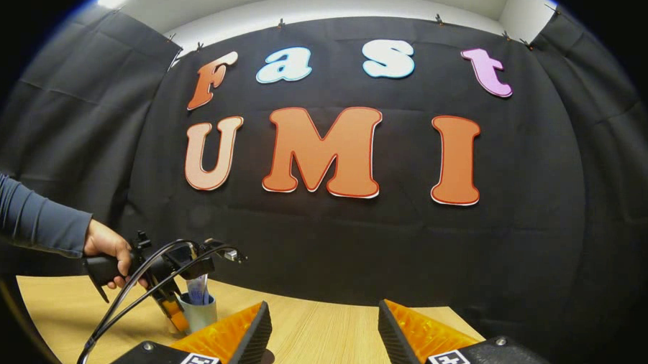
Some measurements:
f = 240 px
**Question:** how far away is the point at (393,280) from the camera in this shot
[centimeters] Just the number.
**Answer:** 55.1

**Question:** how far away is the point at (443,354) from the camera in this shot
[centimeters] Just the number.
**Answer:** 5.8

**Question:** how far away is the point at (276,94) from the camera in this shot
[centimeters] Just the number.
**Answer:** 70.7

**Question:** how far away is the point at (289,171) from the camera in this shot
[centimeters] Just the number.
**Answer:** 65.4

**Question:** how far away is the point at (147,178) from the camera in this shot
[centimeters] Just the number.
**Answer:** 78.4

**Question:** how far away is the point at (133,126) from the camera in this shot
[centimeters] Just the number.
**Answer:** 76.6

